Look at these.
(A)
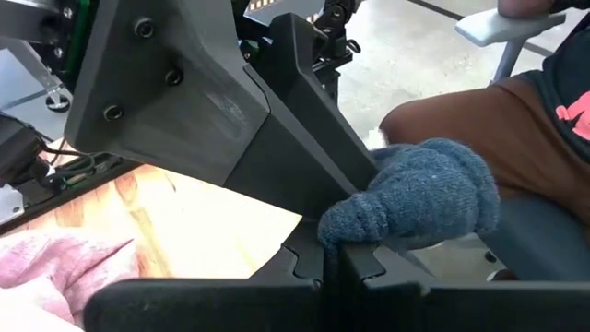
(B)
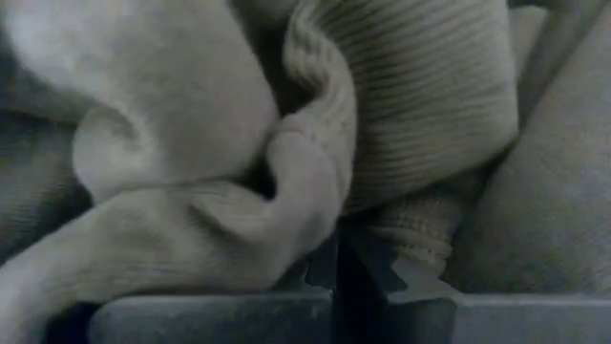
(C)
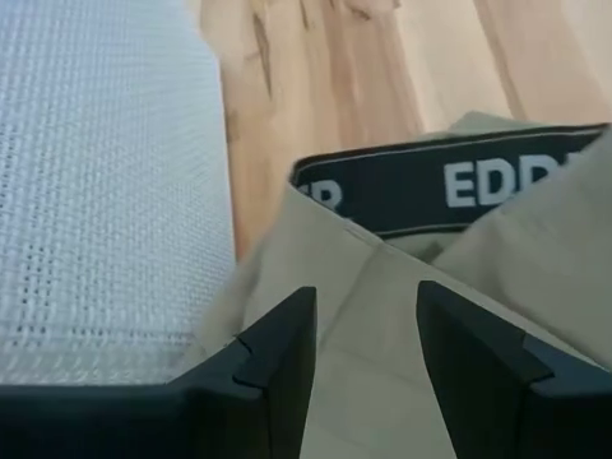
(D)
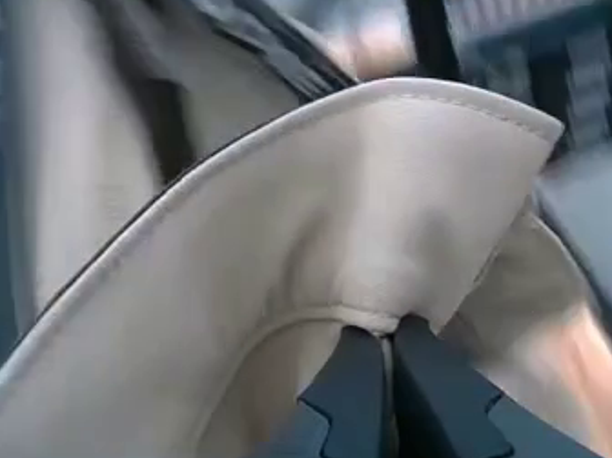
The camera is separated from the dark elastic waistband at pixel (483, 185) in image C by 185mm.
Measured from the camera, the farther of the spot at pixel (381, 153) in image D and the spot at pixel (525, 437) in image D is the spot at pixel (381, 153) in image D.
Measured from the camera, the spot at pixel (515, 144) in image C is 176mm away.
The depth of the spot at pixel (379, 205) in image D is 115mm.
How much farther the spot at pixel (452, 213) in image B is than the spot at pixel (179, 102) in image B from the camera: 45mm.
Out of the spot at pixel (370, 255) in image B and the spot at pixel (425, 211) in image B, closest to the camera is the spot at pixel (370, 255) in image B.
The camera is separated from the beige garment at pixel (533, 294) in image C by 148mm.
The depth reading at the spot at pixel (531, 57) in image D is 662mm.
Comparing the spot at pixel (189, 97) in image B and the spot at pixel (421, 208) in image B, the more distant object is the spot at pixel (421, 208) in image B.
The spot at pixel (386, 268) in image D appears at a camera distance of 111mm.
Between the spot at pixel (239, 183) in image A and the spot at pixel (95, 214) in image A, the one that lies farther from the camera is the spot at pixel (95, 214) in image A.
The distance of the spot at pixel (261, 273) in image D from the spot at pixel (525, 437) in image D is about 71mm.
